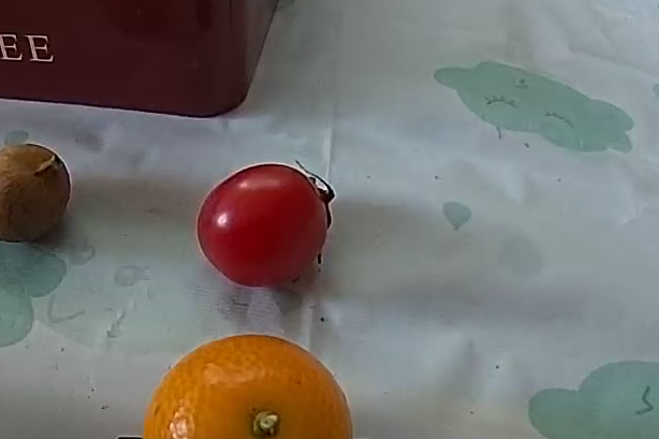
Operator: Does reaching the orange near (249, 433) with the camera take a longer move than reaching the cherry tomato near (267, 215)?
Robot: no
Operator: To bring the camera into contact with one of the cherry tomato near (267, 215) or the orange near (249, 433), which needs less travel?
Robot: the orange
